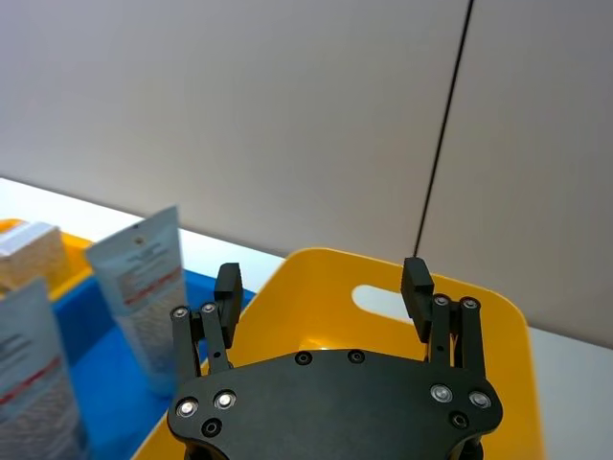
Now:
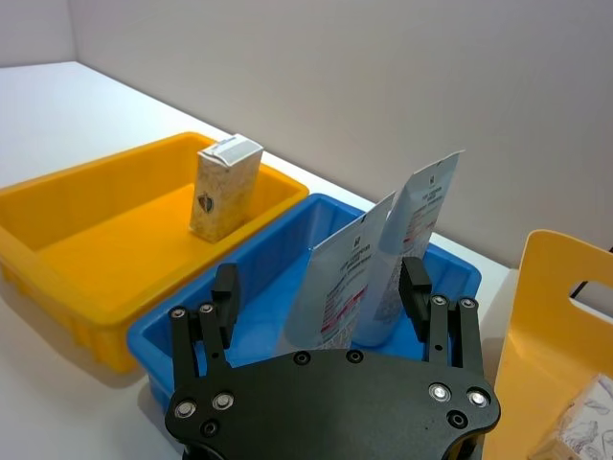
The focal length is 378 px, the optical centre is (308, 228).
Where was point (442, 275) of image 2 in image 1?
hidden
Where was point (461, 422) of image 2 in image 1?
on the gripper
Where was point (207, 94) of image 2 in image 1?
[59, 169]
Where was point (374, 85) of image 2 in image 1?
[182, 138]
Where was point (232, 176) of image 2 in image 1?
[19, 263]
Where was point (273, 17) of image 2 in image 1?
[83, 92]
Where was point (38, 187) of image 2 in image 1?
out of view
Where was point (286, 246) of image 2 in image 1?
[95, 314]
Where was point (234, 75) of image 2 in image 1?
[73, 148]
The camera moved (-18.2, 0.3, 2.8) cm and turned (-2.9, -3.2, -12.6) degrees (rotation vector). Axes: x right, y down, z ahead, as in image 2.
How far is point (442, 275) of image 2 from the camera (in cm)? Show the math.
Same point in image 1: hidden, so can't triangulate
Depth by eye ≈ 34.2 cm
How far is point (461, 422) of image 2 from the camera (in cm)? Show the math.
Same point in image 1: it moves with the camera, so can't triangulate
Depth by eye ≈ 9.7 cm
